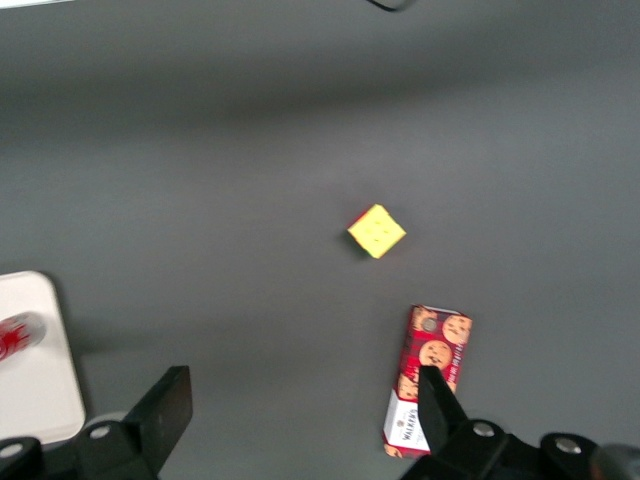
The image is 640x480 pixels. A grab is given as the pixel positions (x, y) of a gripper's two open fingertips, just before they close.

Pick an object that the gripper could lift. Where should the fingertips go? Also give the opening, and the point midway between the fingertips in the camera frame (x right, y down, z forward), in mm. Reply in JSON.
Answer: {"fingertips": [[353, 247], [391, 212]], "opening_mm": 78, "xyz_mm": [72, -15, 579]}

